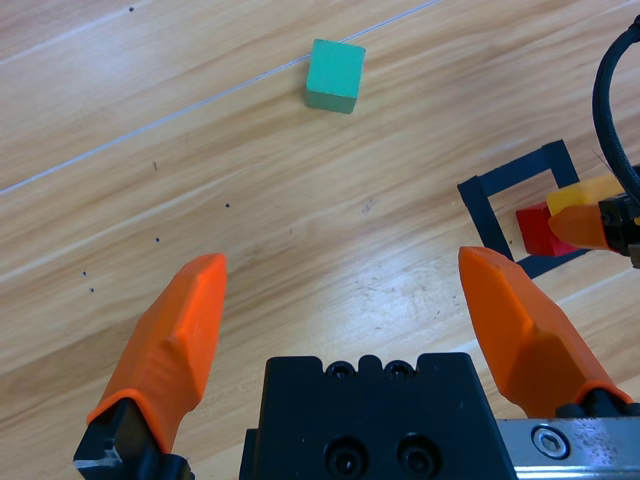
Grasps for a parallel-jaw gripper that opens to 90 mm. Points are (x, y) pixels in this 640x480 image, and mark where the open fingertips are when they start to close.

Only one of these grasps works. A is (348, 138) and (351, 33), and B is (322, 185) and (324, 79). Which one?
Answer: A

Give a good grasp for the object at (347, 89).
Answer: [[297, 77], [370, 90]]

